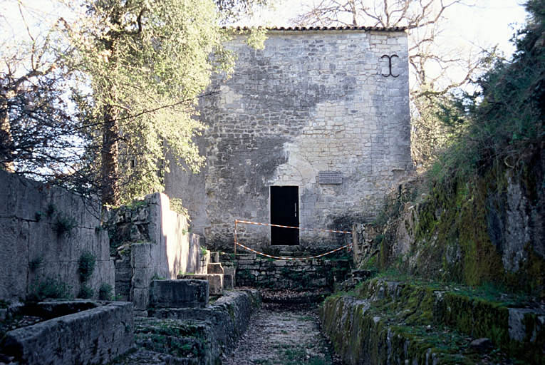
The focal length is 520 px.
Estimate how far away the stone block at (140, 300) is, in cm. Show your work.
Edges: (141, 287), (141, 310)
Real size ~ 32.2 cm
Size in pixels = 310 - 287 = 23 px
Depth = focal length * real size / size in pixels = 520 * 32.2 / 23 = 728.0 cm
